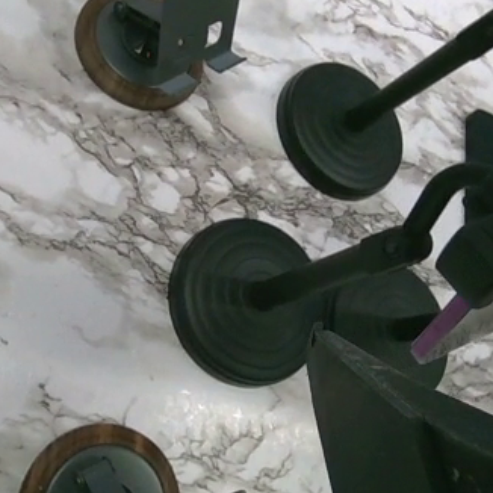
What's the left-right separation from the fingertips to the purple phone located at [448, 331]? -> Just about 5.0 inches right.
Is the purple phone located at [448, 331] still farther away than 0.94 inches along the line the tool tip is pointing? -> yes
